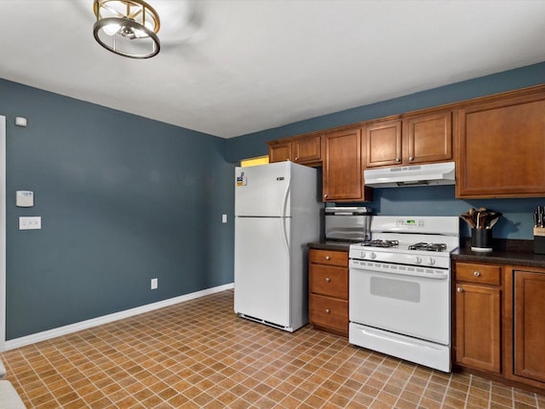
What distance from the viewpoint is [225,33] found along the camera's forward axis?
2.03 meters

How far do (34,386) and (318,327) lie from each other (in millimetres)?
2445

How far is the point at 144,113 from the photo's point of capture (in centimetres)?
363

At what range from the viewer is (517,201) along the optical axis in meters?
2.62

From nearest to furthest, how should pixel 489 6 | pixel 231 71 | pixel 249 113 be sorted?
pixel 489 6, pixel 231 71, pixel 249 113

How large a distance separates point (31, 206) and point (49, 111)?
95 cm

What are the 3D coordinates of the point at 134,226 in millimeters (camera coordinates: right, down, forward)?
(-1677, 268, 3626)

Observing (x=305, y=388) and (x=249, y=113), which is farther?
(x=249, y=113)

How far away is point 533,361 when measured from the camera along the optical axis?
213cm

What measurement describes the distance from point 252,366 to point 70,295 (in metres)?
2.05

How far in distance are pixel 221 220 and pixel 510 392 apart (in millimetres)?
3726

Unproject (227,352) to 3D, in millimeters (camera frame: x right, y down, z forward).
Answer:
(-406, 1317, 2702)

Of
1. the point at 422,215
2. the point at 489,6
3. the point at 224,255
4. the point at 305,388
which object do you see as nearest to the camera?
the point at 489,6

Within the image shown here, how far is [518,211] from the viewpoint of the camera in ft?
8.59

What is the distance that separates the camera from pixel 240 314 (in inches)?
141

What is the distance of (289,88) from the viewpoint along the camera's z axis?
2.96 metres

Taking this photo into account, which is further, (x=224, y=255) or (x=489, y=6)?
(x=224, y=255)

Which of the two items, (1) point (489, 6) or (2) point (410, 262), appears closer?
(1) point (489, 6)

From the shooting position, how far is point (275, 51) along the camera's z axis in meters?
2.28

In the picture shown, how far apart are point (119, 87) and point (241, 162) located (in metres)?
2.69

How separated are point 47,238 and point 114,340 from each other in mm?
1203

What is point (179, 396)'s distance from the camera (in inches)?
80.5

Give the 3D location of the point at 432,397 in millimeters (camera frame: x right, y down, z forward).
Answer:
(1075, 1300, 2100)
